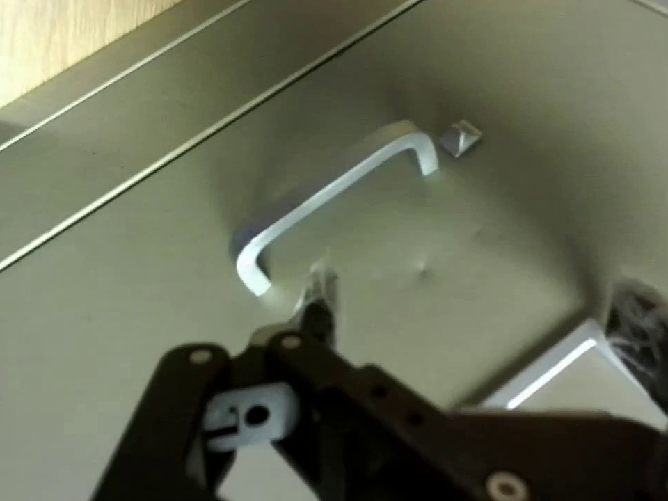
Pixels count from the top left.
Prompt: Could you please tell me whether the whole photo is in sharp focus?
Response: No, the image is rather soft, and the gripper parts near the bottom look blurry.

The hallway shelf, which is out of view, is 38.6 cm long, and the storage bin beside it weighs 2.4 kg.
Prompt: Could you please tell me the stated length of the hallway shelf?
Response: 38.6 cm

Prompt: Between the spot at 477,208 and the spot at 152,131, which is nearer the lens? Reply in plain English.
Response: Checking the spot at 152,131 against the spot at 477,208, the one with less depth is the spot at 477,208.

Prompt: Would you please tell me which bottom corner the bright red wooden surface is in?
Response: It's light tan, at the top left.

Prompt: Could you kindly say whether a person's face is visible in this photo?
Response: No, there is no person's face in view.

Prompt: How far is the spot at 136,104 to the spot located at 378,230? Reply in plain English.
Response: The spot located at 378,230 lies at a distance from the spot at 136,104 of about 15.8cm.

